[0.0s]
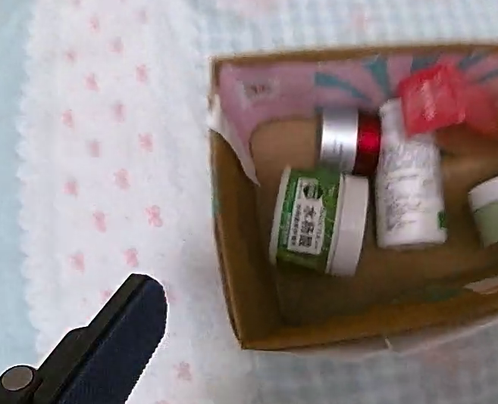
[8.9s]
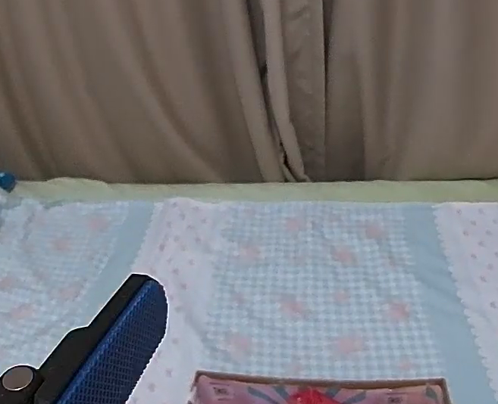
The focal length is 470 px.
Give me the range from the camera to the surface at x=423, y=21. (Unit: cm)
79
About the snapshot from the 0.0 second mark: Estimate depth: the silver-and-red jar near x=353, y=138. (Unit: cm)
31
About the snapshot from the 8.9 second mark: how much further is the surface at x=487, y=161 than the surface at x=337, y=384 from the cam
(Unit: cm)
35
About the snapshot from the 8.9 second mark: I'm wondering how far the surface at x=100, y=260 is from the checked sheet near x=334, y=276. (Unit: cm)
48
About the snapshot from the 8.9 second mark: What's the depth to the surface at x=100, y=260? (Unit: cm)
94
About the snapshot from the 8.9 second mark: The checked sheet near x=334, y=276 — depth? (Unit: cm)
82
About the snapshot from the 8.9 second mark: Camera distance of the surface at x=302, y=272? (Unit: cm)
84
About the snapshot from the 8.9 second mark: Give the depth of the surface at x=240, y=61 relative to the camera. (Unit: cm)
88
